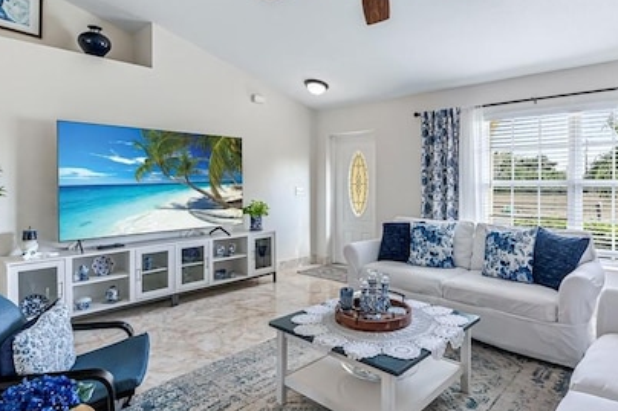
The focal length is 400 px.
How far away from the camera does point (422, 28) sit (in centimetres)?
329

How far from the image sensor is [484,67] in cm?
377

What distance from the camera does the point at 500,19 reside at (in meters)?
2.95

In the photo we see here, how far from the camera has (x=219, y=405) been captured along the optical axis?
7.60ft

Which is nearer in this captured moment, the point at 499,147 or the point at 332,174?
the point at 499,147

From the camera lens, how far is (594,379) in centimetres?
159

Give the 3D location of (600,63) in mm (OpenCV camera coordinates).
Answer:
(2666, -1300, 3345)

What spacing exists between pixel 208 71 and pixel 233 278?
2412 millimetres

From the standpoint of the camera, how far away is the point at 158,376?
2.68 meters

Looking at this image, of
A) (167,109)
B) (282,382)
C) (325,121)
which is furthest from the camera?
(325,121)

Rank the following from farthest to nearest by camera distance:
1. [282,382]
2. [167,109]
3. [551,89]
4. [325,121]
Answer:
1. [325,121]
2. [167,109]
3. [551,89]
4. [282,382]

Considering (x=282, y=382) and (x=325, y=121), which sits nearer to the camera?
(x=282, y=382)

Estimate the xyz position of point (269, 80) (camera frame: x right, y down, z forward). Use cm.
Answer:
(-48, -162, 510)

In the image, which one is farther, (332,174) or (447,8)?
(332,174)

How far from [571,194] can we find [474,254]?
3.94 feet

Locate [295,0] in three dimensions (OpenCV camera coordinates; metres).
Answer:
(-0.10, -1.73, 3.28)

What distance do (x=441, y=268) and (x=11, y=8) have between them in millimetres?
4485

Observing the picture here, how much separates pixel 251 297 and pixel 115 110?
234 centimetres

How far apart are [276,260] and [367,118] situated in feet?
7.26

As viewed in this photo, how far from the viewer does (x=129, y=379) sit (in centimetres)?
191

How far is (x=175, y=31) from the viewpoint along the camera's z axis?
435 centimetres

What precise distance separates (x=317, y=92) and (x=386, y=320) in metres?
3.24

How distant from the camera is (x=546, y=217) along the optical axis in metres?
3.82
